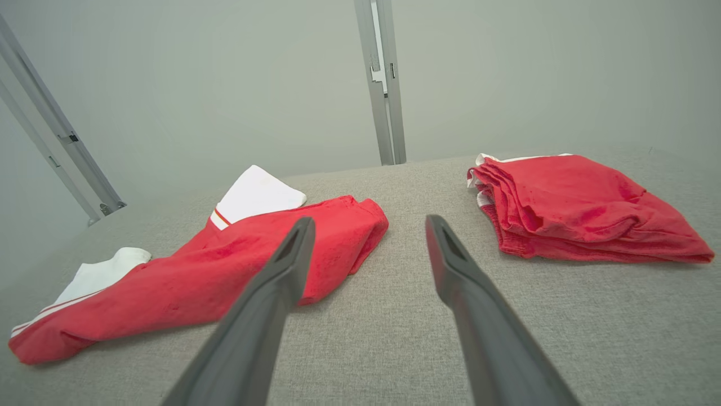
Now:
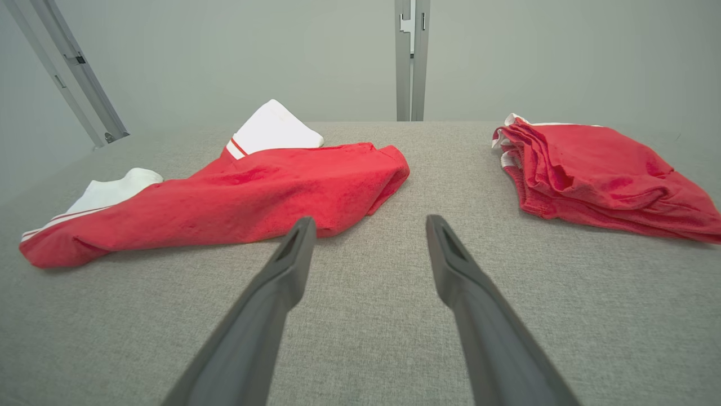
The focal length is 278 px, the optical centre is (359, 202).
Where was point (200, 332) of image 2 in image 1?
out of view
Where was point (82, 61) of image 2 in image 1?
[75, 139]
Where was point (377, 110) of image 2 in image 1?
[361, 155]
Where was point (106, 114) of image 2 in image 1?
[100, 186]
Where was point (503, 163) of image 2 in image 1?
[480, 203]
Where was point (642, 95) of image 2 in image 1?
[611, 109]
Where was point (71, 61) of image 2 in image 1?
[65, 140]
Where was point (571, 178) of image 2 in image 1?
[541, 218]
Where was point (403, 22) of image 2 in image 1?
[374, 73]
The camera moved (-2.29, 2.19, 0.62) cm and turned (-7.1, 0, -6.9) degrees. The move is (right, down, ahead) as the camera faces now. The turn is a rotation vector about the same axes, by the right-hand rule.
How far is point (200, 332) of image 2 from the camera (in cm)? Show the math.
In image 1: out of view, so can't triangulate
Depth ≈ 20.4 cm
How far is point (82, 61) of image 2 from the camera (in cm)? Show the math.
In image 1: (75, 139)
Lens distortion: too large to triangulate
Depth ≈ 81.9 cm
